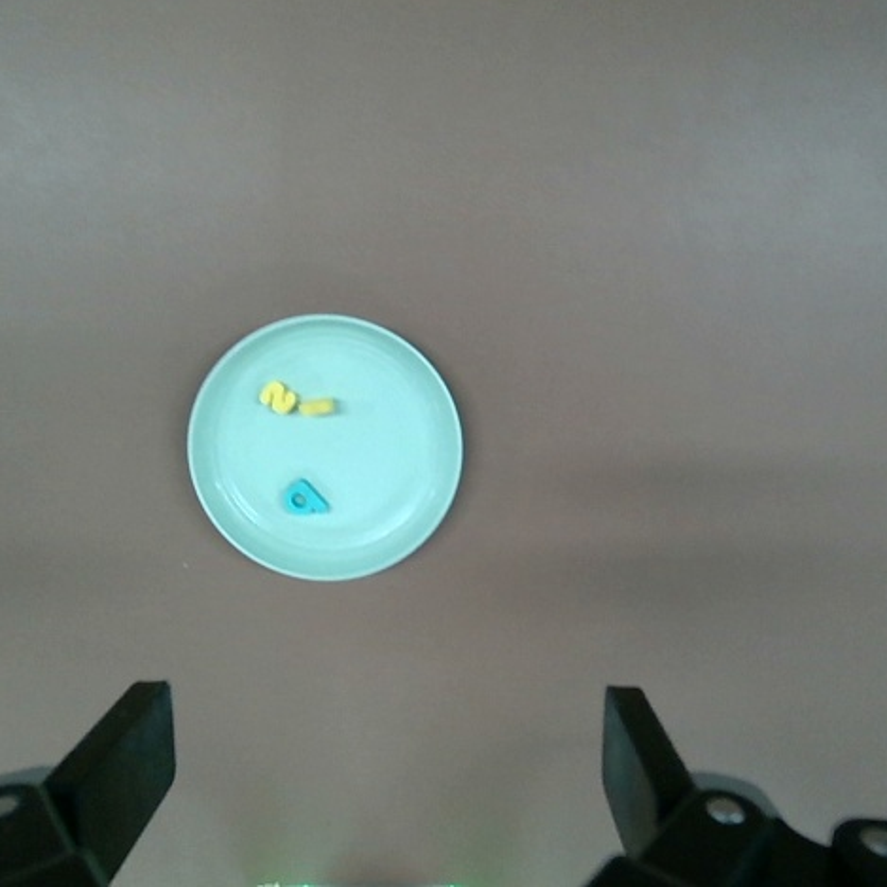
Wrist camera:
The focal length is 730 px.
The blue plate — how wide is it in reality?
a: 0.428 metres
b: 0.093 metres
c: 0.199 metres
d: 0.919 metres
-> c: 0.199 metres
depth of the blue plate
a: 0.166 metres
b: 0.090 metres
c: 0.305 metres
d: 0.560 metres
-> d: 0.560 metres
